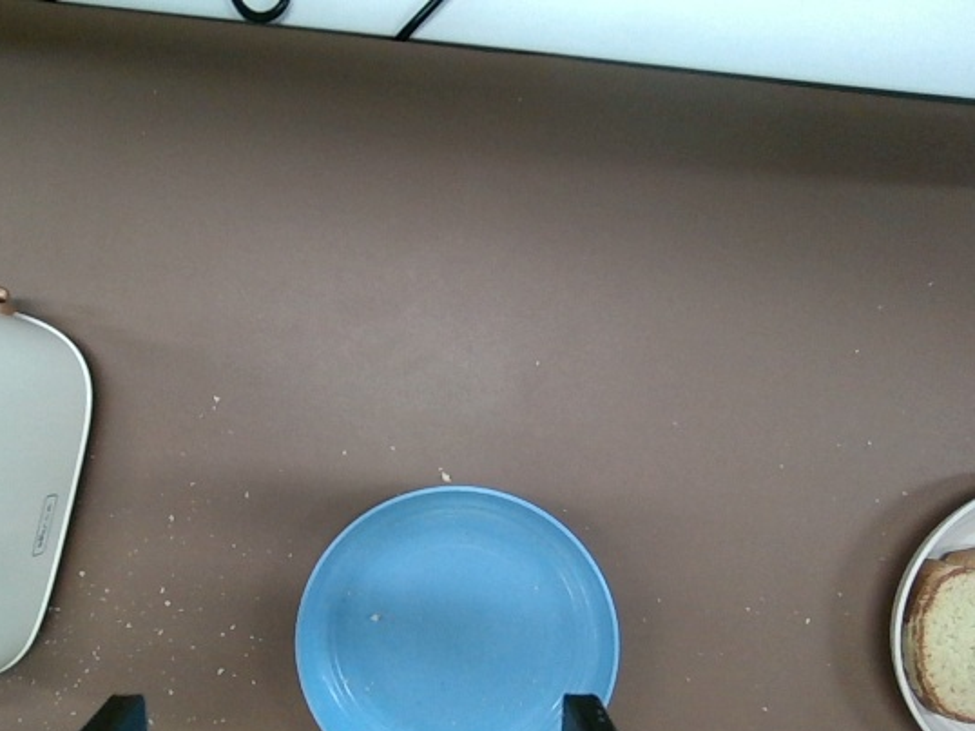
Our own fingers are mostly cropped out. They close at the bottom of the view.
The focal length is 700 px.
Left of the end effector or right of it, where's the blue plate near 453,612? right
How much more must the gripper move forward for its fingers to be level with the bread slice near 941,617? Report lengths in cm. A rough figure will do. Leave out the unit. 26
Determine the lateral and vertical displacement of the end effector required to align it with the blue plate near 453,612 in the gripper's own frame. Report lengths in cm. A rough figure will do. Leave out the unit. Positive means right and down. [+4, +7]
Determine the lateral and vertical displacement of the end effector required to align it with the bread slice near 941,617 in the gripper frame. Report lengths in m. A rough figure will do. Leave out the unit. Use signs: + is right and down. [+0.34, +0.07]
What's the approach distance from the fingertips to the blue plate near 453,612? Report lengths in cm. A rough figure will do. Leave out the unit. 28
